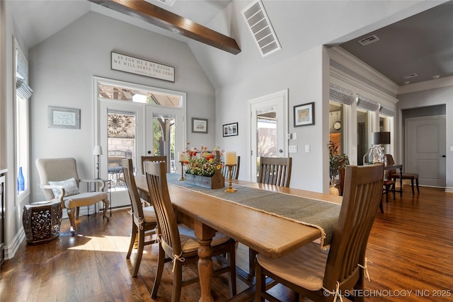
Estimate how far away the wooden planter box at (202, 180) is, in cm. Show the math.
Opposite edges: (184, 179), (224, 179)
True size ~ 35.1 cm
Size in the image = 224 - 184 = 40 px
Focal length ~ 220 px
Distance = focal length * true size / size in the image = 220 * 35.1 / 40 = 193.1 cm
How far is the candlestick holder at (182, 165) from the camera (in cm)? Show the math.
Opposite edges: (181, 161), (181, 181)
True size ~ 22.4 cm
Size in the image = 181 - 161 = 20 px
Distance = focal length * true size / size in the image = 220 * 22.4 / 20 = 246.4 cm
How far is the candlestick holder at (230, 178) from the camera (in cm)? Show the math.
Opposite edges: (230, 164), (230, 192)
True size ~ 22.2 cm
Size in the image = 192 - 164 = 28 px
Distance = focal length * true size / size in the image = 220 * 22.2 / 28 = 174.4 cm
